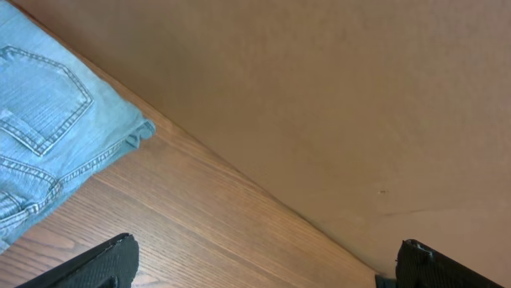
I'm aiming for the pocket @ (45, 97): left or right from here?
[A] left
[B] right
A
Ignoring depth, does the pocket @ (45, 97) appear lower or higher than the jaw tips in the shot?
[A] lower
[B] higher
B
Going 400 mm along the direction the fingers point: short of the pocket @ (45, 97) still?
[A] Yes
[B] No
B
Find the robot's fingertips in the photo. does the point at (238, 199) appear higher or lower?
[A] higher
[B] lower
A
